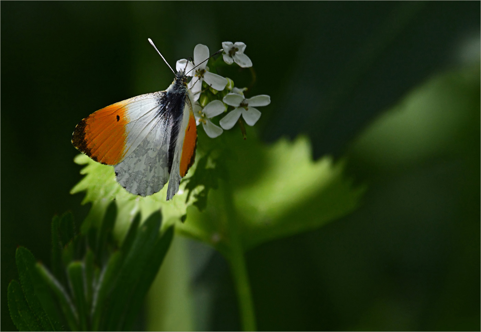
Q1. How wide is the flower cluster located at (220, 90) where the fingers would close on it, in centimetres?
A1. Around 1.6cm.

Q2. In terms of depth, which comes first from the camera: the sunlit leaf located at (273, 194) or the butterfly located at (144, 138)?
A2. The butterfly.

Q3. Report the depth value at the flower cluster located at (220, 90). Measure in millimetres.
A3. Around 95mm.

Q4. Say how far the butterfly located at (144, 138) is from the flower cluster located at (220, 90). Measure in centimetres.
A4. Around 2.0cm.

